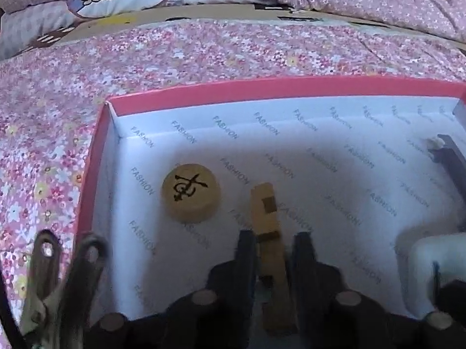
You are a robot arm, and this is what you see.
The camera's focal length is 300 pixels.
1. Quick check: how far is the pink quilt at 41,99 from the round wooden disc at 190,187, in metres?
0.223
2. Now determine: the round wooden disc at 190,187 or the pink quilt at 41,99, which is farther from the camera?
pink quilt
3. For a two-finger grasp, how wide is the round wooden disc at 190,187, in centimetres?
3.0
